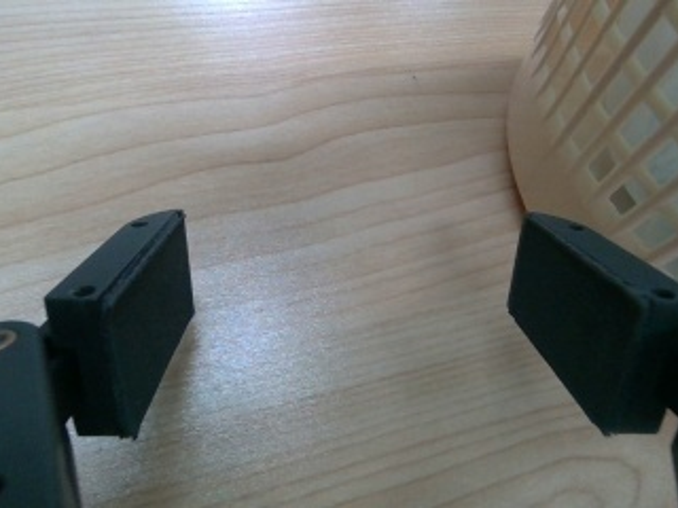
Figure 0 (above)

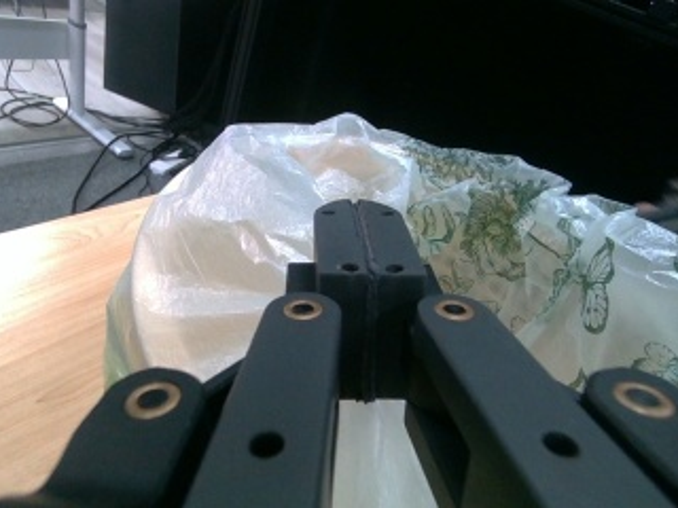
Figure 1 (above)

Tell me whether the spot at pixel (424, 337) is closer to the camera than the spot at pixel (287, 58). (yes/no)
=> yes
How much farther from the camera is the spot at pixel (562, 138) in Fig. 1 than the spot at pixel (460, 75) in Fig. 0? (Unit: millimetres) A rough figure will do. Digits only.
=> 947
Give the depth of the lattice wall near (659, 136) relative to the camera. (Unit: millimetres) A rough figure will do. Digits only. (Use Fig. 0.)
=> 122
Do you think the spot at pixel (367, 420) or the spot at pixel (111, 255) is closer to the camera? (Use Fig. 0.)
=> spot at pixel (111, 255)
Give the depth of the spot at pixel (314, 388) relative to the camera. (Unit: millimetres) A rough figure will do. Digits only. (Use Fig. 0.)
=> 124
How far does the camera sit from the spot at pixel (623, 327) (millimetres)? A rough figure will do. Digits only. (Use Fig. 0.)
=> 74
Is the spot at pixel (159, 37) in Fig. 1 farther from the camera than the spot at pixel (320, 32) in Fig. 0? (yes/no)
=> yes
